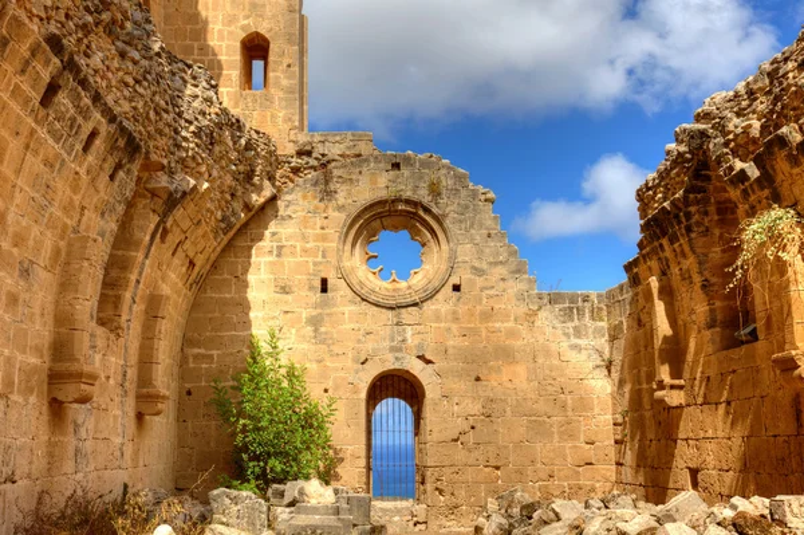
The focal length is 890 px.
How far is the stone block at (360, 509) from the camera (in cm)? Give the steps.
Endpoints: (358, 493), (358, 525)
True size ≈ 36.5 cm
Apparent size = 525 − 493 = 32 px
Distance from the camera = focal length × true size / apparent size = 890 × 36.5 / 32 = 1015.2 cm
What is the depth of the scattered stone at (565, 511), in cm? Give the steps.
Endpoints: (550, 506), (583, 508)
True size ≈ 38.4 cm
Apparent size = √((583 − 550)² + (508 − 506)²) = 33 px
Distance from the camera = focal length × true size / apparent size = 890 × 38.4 / 33 = 1035.6 cm
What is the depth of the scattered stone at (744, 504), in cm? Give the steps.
Endpoints: (728, 504), (758, 507)
True size ≈ 24.2 cm
Apparent size = √((758 − 728)² + (507 − 504)²) = 30 px
Distance from the camera = focal length × true size / apparent size = 890 × 24.2 / 30 = 717.9 cm
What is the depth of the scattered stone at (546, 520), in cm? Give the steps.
Endpoints: (531, 530), (556, 515)
True size ≈ 33.3 cm
Apparent size = √((556 − 531)² + (530 − 515)²) = 29 px
Distance from the camera = focal length × true size / apparent size = 890 × 33.3 / 29 = 1022.0 cm
